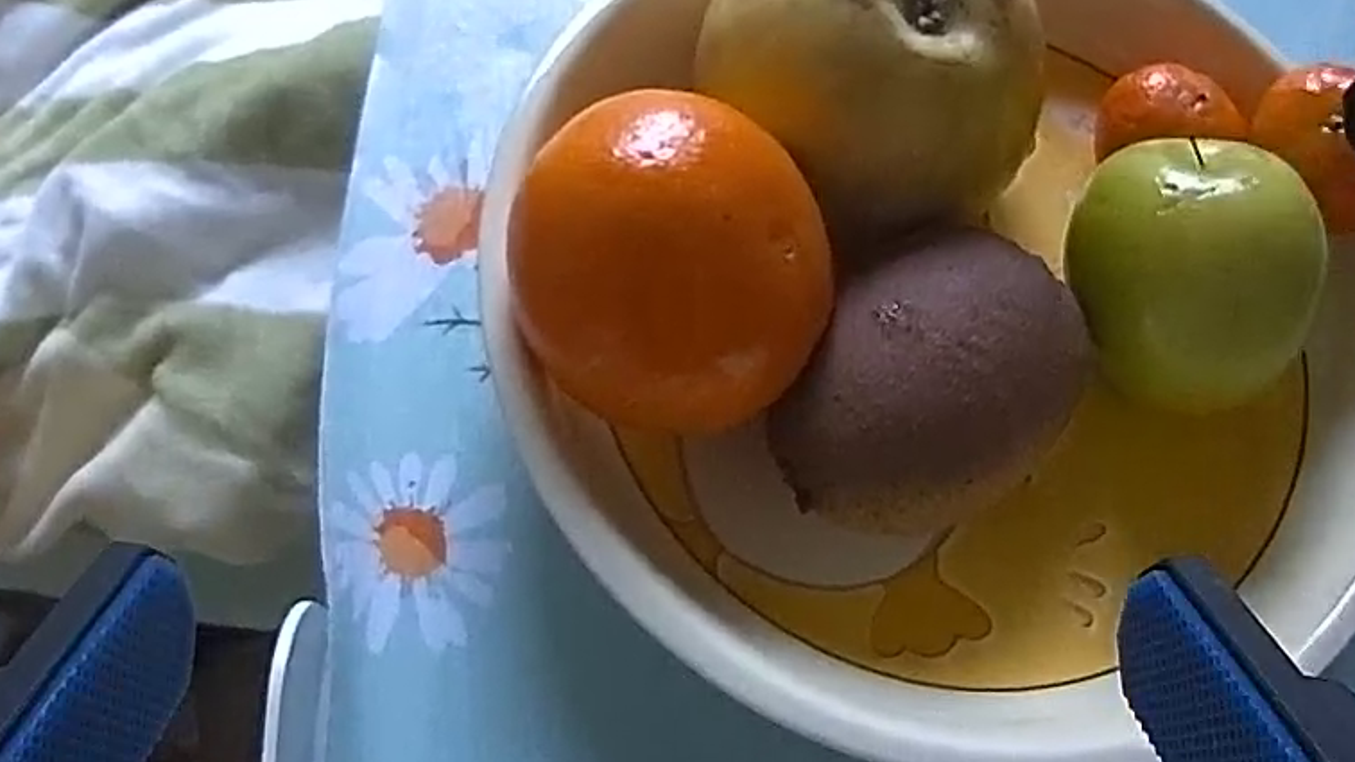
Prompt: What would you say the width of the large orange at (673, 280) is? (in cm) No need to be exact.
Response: The width across the large orange at (673, 280) works out to 5cm.

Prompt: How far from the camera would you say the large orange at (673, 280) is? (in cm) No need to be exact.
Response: The range from the camera to the large orange at (673, 280) is 17cm.

